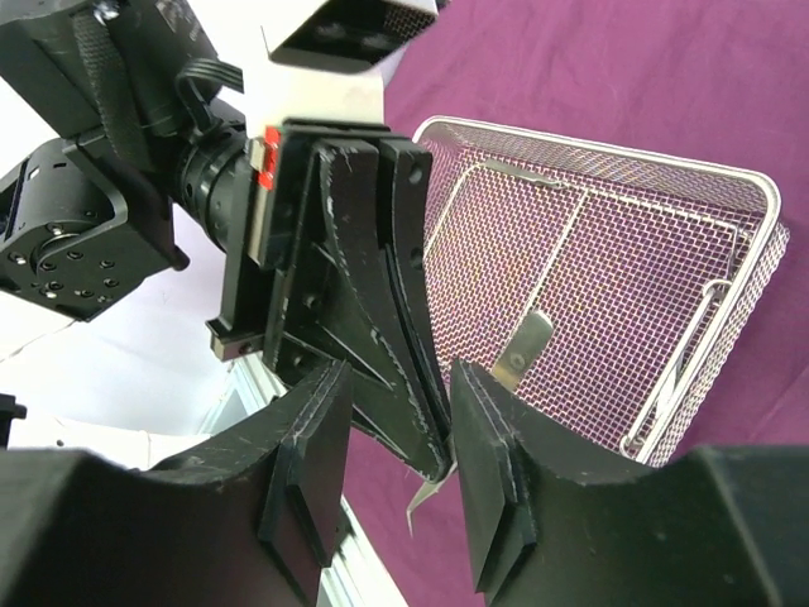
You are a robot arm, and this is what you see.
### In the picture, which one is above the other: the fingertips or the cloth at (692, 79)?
In the picture, the cloth at (692, 79) is above the fingertips.

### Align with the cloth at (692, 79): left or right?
Going by the photo, right.

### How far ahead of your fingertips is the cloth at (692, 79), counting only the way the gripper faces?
Around 12.5 inches forward.

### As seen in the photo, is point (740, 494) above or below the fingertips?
Point (740, 494) appears below the fingertips in the photo.

